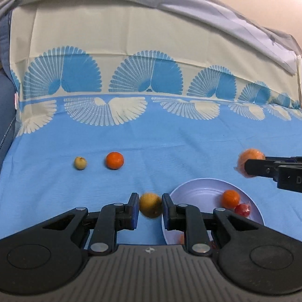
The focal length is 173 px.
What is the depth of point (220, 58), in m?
0.603
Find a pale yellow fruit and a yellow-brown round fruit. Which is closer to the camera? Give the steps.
Pale yellow fruit: at (80, 163), depth ≈ 33.1 cm
Yellow-brown round fruit: at (150, 204), depth ≈ 14.0 cm
Comparison: 14.0 < 33.1
Answer: yellow-brown round fruit
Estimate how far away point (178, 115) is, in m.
0.552
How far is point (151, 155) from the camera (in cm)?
40.3
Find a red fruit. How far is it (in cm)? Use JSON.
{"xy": [243, 210], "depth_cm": 28.0}
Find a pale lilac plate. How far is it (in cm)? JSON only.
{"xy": [198, 190], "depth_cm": 32.8}
